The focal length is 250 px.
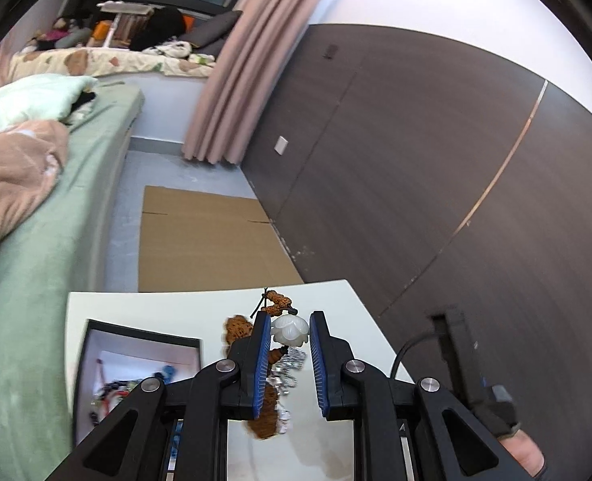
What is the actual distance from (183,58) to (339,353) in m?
1.72

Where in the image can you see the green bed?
(45, 276)

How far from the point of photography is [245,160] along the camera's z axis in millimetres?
1659

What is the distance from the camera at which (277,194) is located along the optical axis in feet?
4.26

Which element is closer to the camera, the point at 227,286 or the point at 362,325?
the point at 362,325

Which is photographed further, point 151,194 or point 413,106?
point 151,194

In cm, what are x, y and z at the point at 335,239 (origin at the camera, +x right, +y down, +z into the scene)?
(15.3, -0.5, 95.6)

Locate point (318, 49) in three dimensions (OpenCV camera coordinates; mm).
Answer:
(137, -1074, 1088)

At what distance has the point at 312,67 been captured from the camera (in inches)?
44.30

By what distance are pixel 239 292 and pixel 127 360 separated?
17.3 cm

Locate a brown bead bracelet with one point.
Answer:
(264,413)

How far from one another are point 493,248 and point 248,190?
1.33 m

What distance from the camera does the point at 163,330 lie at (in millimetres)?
226

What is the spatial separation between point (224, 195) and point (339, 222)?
0.71 m

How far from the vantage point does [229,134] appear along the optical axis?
144.5 cm

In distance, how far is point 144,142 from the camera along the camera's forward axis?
1.30 m

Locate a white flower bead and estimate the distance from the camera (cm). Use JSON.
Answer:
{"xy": [289, 331], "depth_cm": 11.1}

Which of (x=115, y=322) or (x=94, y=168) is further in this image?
(x=94, y=168)

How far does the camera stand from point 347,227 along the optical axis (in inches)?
35.73

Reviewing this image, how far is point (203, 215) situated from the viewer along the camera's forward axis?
112.6 centimetres
